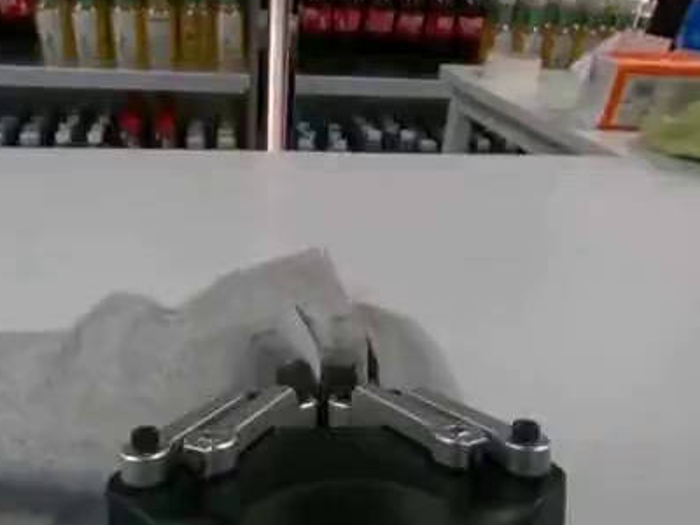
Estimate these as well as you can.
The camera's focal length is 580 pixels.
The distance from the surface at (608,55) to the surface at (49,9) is 1017 mm.
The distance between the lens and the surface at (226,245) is 375 mm.
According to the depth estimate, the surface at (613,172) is 606 mm from the camera.
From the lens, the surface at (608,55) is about 789 mm away.
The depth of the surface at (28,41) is 1140 mm.
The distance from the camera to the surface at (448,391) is 270 mm.
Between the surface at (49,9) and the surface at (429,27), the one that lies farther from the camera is the surface at (429,27).
